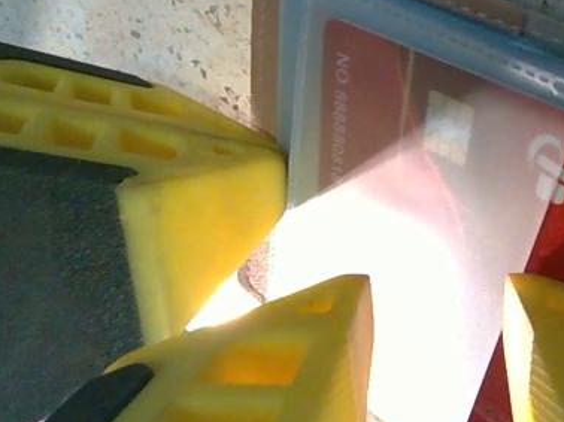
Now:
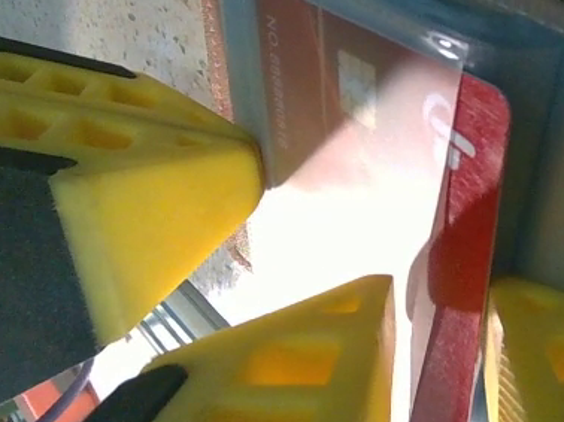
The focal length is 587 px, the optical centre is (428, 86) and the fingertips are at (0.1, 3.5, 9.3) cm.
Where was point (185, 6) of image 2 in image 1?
[216, 30]
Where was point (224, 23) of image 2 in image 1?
[280, 54]
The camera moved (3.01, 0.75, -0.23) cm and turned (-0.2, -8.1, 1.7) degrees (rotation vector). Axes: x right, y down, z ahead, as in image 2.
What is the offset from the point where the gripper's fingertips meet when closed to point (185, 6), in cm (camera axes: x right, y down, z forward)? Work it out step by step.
In image 1: (216, 30)
Lens distortion: small
Corrected for the turn = (216, 30) rotated by (0.2, 8.1, -1.7) degrees = (304, 35)
Disparity in x = 304 - 185 = 119 px
Pixels from centre = 304 - 428 = -124 px
Depth = (focal length × move right - pixels from centre × move ahead) / disparity = (587 × 3.01 - (-124) × (-0.23)) / 119 = (1766.87 - 28.52) / 119 = 1738.35 / 119 = 14.6 cm
Right of the camera = (x - centre x) × depth / focal length = (185 - 428) × 14.6 / 587 = -6.0 cm
Down from the camera = (y - centre y) × depth / focal length = (6 - 86) × 14.6 / 587 = -2.0 cm
Offset = (right, down, depth) - fingertips = (-6.0, -2.0, 14.6) - (0.1, 3.5, 9.3) = (-6.1, -5.5, 5.3) cm
Between the fingers? no
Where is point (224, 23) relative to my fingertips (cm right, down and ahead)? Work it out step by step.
In image 1: (280, 54)
Lens distortion: small
Corrected for the turn = (280, 54) rotated by (0.2, 8.1, -1.7) degrees = (365, 56)
Disparity in x = 365 - 224 = 141 px
Pixels from centre = 365 - 428 = -63 px
Depth = (focal length × move right - pixels from centre × move ahead) / disparity = (587 × 3.01 - (-63) × (-0.23)) / 141 = (1766.87 - 14.49) / 141 = 1752.38 / 141 = 12.4 cm
Right of the camera = (x - centre x) × depth / focal length = (224 - 428) × 12.4 / 587 = -4.3 cm
Down from the camera = (y - centre y) × depth / focal length = (23 - 86) × 12.4 / 587 = -1.3 cm
Offset = (right, down, depth) - fingertips = (-4.3, -1.3, 12.4) - (0.1, 3.5, 9.3) = (-4.4, -4.8, 3.1) cm
Between the fingers? no
